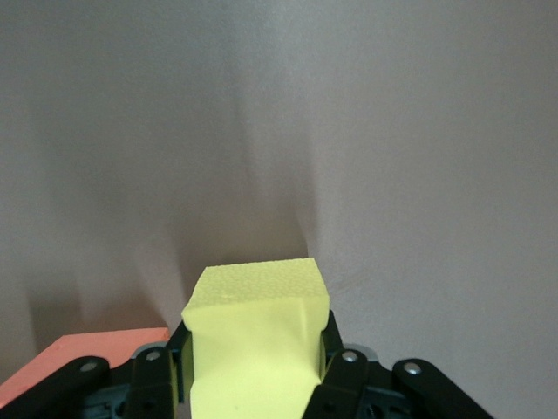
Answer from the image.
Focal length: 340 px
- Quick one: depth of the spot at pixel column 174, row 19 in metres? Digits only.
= 0.177
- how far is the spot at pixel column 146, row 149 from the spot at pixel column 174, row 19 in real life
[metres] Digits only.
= 0.070
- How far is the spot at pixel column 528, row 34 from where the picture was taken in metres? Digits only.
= 0.191
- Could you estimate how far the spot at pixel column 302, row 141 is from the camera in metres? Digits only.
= 0.190
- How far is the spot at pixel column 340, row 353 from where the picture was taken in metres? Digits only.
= 0.117
